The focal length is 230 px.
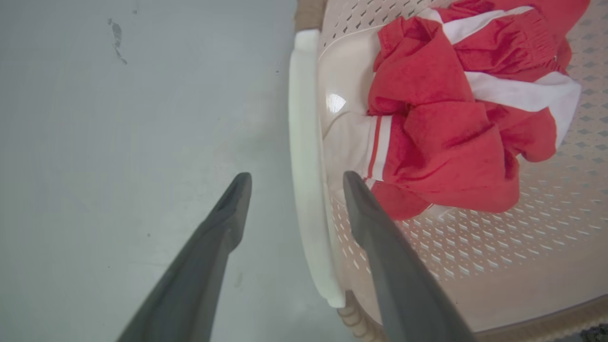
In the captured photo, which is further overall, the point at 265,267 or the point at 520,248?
the point at 265,267

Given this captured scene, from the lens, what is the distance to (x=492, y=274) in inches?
7.18

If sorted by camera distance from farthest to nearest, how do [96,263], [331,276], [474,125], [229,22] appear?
[96,263], [229,22], [474,125], [331,276]

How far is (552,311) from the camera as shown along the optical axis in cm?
14.5

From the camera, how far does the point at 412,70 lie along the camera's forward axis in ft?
0.631

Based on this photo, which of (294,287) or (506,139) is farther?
(294,287)

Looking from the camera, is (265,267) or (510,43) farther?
(265,267)

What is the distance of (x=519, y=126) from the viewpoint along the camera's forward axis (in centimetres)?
19.5

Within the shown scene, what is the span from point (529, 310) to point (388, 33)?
244 mm

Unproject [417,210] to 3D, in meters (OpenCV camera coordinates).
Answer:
(0.124, 0.051, 0.249)

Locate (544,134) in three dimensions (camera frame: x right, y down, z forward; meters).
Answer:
(0.212, -0.026, 0.194)

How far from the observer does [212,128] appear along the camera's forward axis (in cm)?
26.0

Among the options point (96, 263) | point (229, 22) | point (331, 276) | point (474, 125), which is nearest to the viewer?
point (331, 276)

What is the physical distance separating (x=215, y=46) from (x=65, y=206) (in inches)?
10.84

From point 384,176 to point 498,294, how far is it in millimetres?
121

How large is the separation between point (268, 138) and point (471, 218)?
23.6cm

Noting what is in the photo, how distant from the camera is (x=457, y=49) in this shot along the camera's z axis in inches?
7.94

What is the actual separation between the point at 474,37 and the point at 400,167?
0.132 meters

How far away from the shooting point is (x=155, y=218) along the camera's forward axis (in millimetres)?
282

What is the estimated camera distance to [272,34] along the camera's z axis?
0.774ft

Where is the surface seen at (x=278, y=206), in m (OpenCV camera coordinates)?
(-0.030, 0.052, 0.283)

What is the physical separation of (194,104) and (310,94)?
7.58 inches

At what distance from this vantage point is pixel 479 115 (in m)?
0.175
